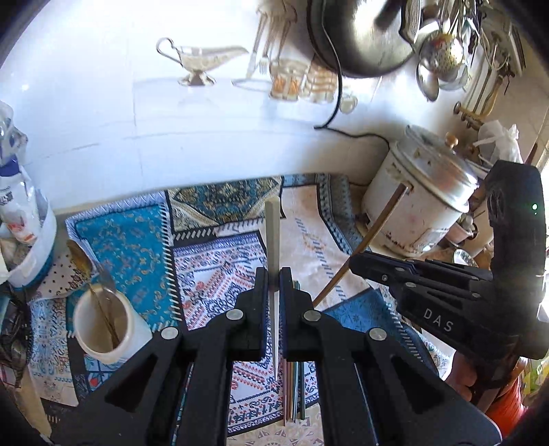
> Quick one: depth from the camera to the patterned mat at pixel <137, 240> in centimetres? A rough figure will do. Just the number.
34
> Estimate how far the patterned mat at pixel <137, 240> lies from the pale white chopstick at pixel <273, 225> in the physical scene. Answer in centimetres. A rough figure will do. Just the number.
35
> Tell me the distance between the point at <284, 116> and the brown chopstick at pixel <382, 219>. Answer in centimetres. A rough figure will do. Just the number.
28
